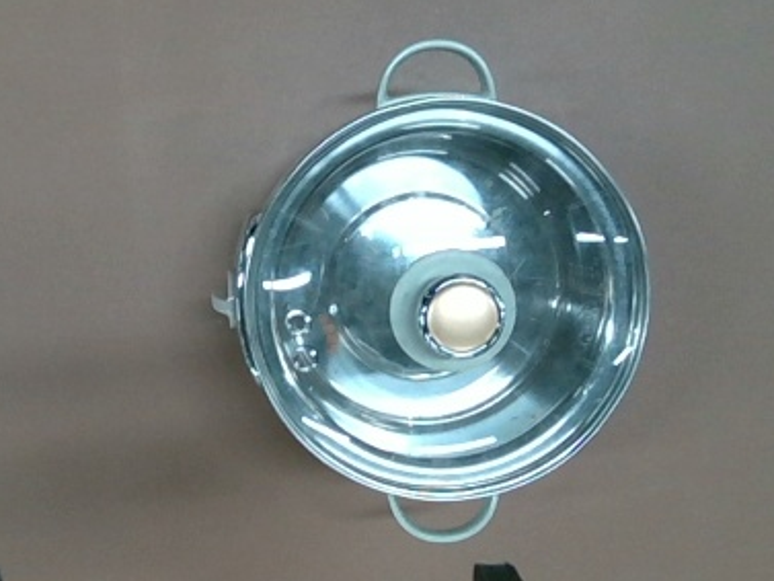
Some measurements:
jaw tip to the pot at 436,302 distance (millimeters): 289
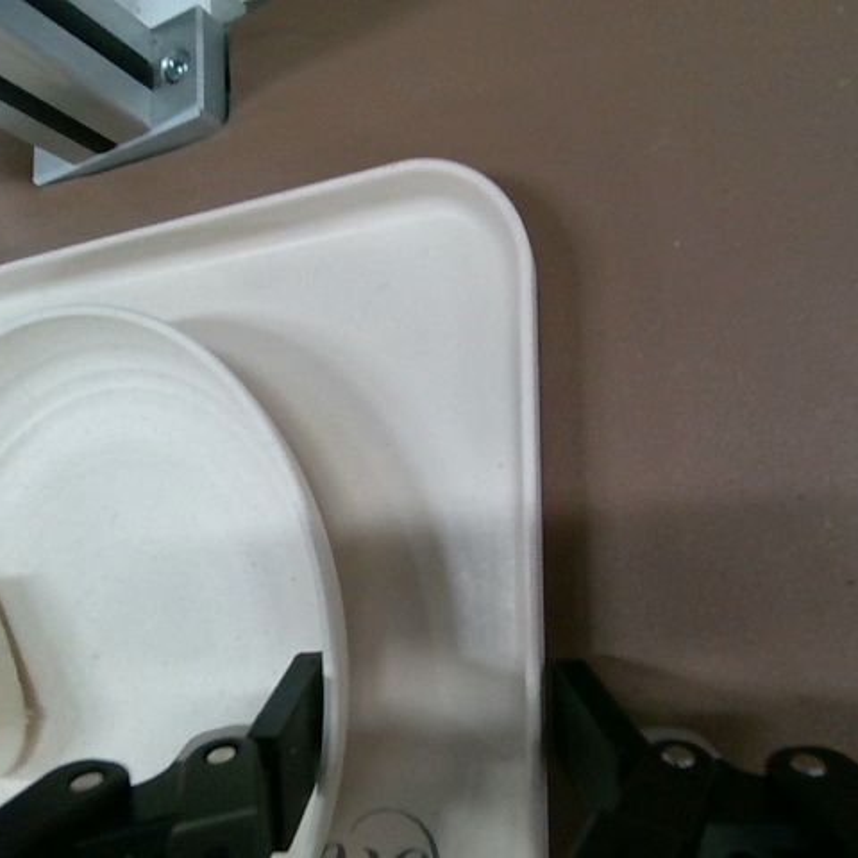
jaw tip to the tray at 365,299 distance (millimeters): 100
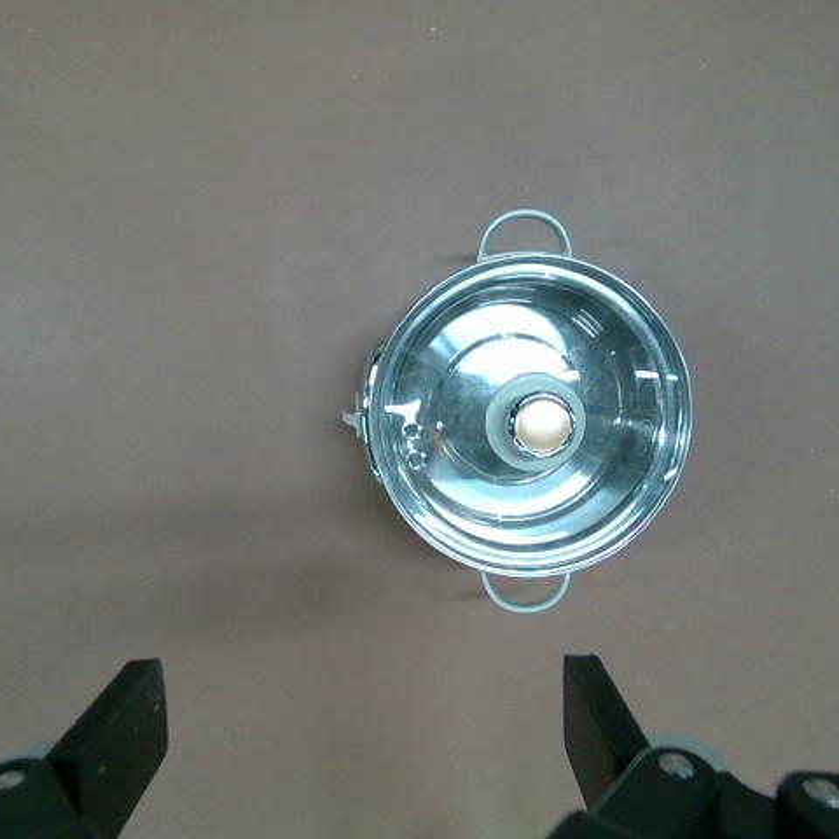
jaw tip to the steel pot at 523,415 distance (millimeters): 318
